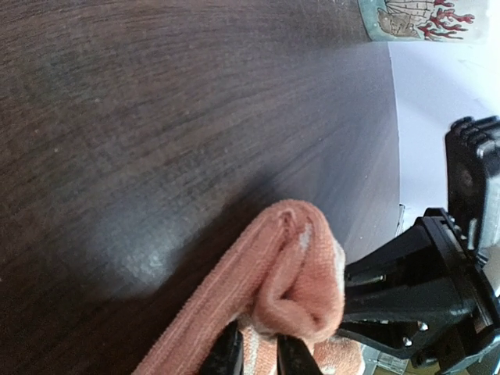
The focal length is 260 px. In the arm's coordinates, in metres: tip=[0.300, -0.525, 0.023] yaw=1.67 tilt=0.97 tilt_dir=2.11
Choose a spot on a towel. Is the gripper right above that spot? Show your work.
Towel: at (276, 281)
Going straight down, the gripper lands at: (259, 331)
Offset right in the picture ≈ -0.004 m
Offset up in the picture ≈ 0.024 m
Picture right, in the arm's axes = (cos(yaw), sin(yaw)) = (cos(1.67), sin(1.67)) = (-0.099, 0.995)
Picture up, in the arm's axes = (-sin(yaw), cos(yaw)) = (-0.995, -0.099)
Move = offset right × picture right + offset up × picture up = -0.004 × (-0.099, 0.995) + 0.024 × (-0.995, -0.099) = (-0.023, -0.006) m
Goal = tip + move = (0.300, -0.525) + (-0.023, -0.006) = (0.277, -0.531) m
Length of the move = √((-0.023)² + (-0.006)²) = 0.024 m
Lined up (within 0.02 m)? 0.024 ≥ 0.02, so no
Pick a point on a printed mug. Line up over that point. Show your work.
Printed mug: at (391, 19)
Going straight down, the gripper lands at: (259, 331)
Offset right in the picture ≈ 0.183 m
Offset up in the picture ≈ 0.224 m
Picture right, in the arm's axes = (cos(yaw), sin(yaw)) = (cos(1.67), sin(1.67)) = (-0.099, 0.995)
Picture up, in the arm's axes = (-sin(yaw), cos(yaw)) = (-0.995, -0.099)
Move = offset right × picture right + offset up × picture up = 0.183 × (-0.099, 0.995) + 0.224 × (-0.995, -0.099) = (-0.241, 0.160) m
Goal = tip + move = (0.300, -0.525) + (-0.241, 0.160) = (0.059, -0.365) m
Length of the move = √((-0.241)² + 0.160²) = 0.289 m
Already lined up (within 0.02 m)? 0.289 ≥ 0.02, so no
